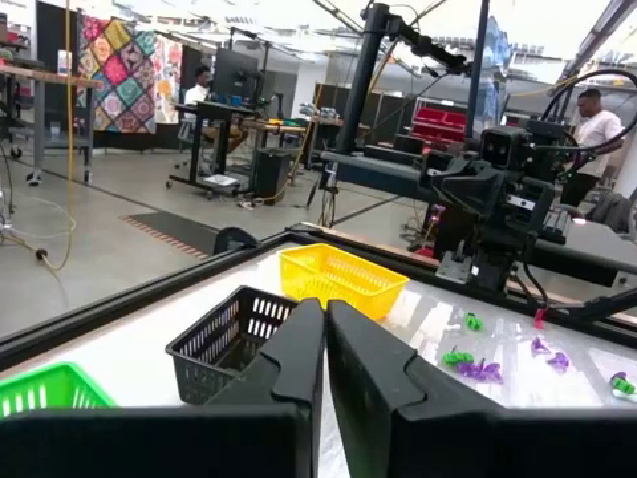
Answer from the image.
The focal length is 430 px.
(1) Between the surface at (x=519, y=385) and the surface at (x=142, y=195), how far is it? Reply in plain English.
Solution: Straight-line distance, the surface at (x=142, y=195) to the surface at (x=519, y=385): 411 cm.
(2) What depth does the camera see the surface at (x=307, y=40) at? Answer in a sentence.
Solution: The range from the camera to the surface at (x=307, y=40) is 506 cm.
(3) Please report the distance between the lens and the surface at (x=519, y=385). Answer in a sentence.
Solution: The estimated depth of the surface at (x=519, y=385) from the camera is 48 cm.
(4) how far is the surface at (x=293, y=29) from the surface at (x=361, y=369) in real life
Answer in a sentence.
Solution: The vector from the surface at (x=361, y=369) to the surface at (x=293, y=29) has a length of 556 cm.
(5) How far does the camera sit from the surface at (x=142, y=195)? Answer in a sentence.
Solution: From the look of it, the surface at (x=142, y=195) is 407 cm from the camera.
